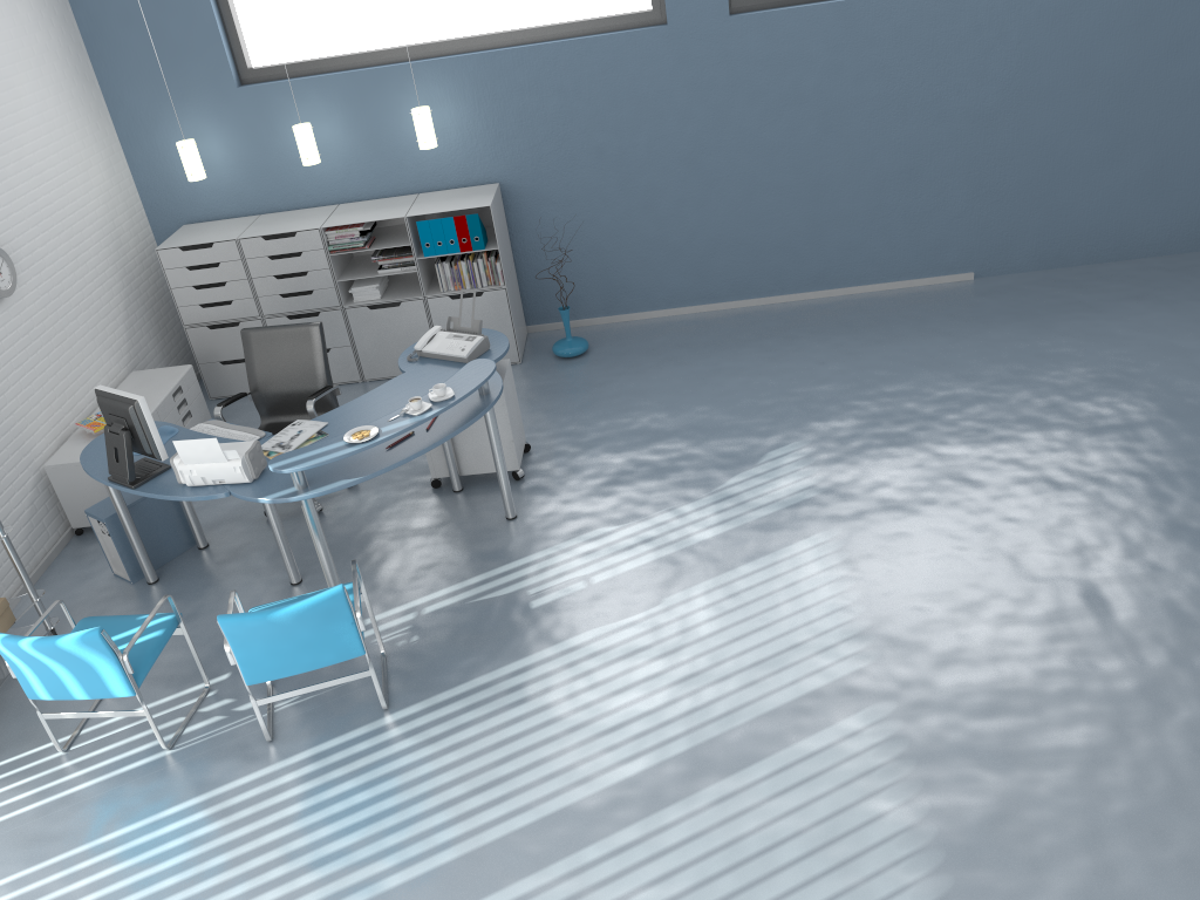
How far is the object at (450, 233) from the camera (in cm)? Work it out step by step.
Endpoints: (447, 217), (453, 254)
True span ≈ 25.2 cm
Span in pixels = √((453 - 447)² + (254 - 217)²) = 37 px
Focal length ≈ 1040 px
Depth = focal length × true span / span in pixels = 1040 × 25.2 / 37 = 708.3 cm
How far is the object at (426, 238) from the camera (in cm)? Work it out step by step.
Endpoints: (422, 220), (429, 256)
True span ≈ 24.5 cm
Span in pixels = √((429 - 422)² + (256 - 220)²) = 37 px
Depth = focal length × true span / span in pixels = 1040 × 24.5 / 37 = 688.6 cm
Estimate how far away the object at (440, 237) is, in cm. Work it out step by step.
Endpoints: (437, 218), (441, 255)
True span ≈ 24.7 cm
Span in pixels = √((441 - 437)² + (255 - 218)²) = 37 px
Depth = focal length × true span / span in pixels = 1040 × 24.7 / 37 = 694.3 cm
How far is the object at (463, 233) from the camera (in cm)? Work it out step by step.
Endpoints: (459, 215), (466, 251)
True span ≈ 24.6 cm
Span in pixels = √((466 - 459)² + (251 - 215)²) = 37 px
Depth = focal length × true span / span in pixels = 1040 × 24.6 / 37 = 691.5 cm
